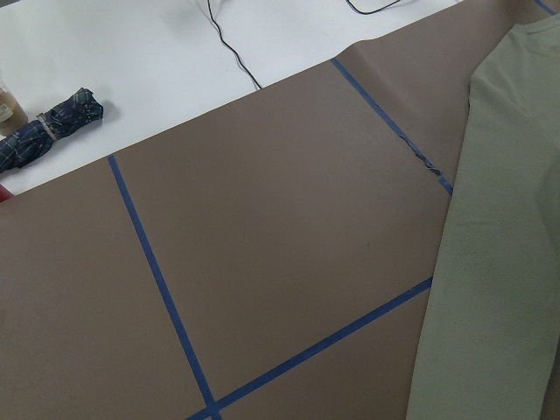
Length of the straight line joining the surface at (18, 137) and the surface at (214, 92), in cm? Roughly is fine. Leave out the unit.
37
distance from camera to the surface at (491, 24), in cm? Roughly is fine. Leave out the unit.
71
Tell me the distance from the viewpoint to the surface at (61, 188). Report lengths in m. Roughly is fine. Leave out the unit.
0.60
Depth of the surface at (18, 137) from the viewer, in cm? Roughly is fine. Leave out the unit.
73
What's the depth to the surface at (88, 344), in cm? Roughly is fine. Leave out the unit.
49
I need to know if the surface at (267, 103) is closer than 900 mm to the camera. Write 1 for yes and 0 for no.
1
